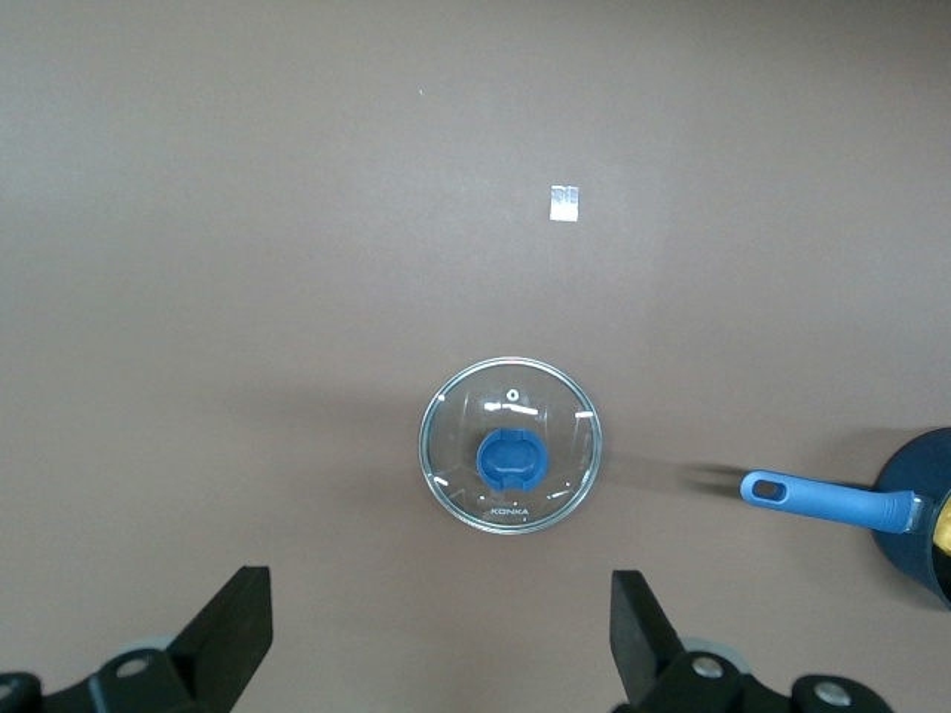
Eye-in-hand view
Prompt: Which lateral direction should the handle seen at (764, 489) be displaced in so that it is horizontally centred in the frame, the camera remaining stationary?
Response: Left.

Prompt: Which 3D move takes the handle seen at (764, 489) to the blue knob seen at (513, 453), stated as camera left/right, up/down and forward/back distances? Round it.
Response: Left 8 inches; up 1 inch; forward 1 inch.

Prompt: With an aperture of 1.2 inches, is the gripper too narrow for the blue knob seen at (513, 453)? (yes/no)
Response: Yes.

